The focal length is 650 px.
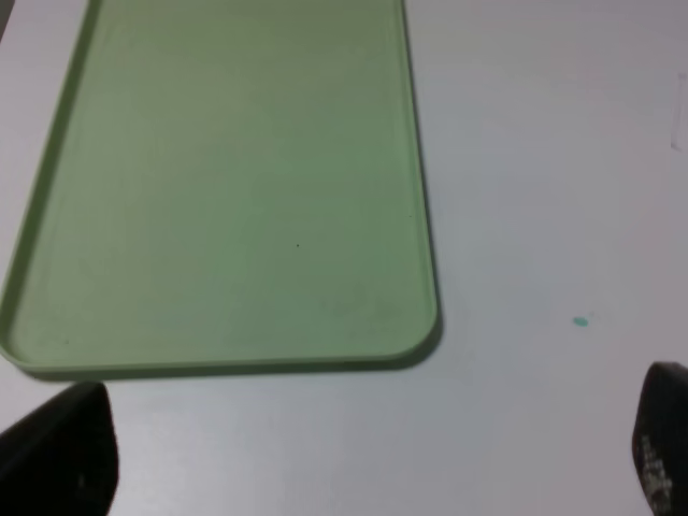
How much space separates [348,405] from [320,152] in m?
0.19

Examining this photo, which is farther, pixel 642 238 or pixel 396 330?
pixel 642 238

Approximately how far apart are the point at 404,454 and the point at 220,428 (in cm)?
10.2

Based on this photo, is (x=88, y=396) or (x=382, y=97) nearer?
(x=88, y=396)

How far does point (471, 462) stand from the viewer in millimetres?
351

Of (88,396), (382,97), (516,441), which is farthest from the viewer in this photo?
(382,97)

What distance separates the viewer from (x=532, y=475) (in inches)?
13.66

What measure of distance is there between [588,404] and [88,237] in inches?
12.84

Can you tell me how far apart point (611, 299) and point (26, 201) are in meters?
0.39

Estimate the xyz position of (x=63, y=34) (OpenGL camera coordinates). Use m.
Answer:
(-0.232, 0.184, -0.550)

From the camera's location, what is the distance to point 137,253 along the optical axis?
16.81 inches

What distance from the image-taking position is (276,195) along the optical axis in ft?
1.49

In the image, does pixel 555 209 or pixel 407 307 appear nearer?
pixel 407 307

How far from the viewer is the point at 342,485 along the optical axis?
1.130 ft

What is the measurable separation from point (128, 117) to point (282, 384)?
24.8cm

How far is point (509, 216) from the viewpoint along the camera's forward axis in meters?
0.44

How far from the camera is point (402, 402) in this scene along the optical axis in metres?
0.37

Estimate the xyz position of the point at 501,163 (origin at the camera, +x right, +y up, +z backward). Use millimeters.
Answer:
(114, 65, -467)

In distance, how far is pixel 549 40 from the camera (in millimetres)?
542

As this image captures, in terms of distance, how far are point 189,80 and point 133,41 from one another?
0.229 ft

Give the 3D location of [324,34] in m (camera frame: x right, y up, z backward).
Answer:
(-0.015, 0.183, -0.547)

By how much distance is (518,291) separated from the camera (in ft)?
1.34

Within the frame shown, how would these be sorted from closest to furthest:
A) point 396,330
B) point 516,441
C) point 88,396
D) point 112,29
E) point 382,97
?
1. point 88,396
2. point 516,441
3. point 396,330
4. point 382,97
5. point 112,29
